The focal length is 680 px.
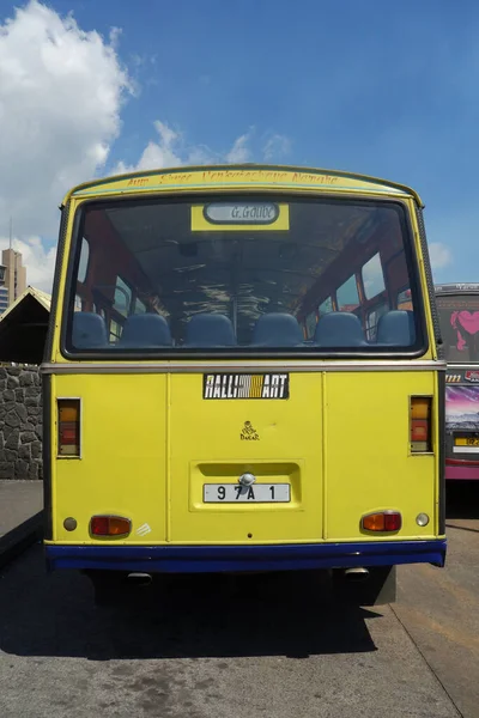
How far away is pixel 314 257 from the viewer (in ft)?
14.7

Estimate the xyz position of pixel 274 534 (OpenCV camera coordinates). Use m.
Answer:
(0.20, 0.98, 3.76)

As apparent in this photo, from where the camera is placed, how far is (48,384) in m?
3.80

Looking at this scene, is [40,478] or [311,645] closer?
[311,645]

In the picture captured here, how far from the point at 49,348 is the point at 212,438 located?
1.07m

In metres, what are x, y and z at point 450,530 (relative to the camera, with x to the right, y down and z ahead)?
(2.38, 1.93, 7.59)

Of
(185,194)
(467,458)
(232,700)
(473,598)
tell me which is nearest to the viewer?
(232,700)

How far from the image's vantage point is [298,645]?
4.20 metres

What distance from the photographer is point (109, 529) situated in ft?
12.3

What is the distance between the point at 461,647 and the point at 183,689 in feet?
5.86

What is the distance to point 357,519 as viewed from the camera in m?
3.79

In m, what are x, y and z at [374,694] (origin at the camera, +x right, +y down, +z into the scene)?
(0.70, 1.75, 3.52)

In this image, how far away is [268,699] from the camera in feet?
11.4

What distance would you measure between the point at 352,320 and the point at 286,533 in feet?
4.43

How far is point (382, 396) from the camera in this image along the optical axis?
381cm

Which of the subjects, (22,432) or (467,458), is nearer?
(467,458)

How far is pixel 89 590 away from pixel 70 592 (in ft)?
0.49

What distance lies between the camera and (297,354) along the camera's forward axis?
3.85 metres

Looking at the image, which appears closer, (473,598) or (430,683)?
(430,683)

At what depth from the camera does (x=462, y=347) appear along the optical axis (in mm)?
8945

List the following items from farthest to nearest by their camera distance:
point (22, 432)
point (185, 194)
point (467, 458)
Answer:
point (22, 432), point (467, 458), point (185, 194)

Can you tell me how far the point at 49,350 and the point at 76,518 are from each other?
38.0 inches

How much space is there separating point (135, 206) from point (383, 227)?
1.55m
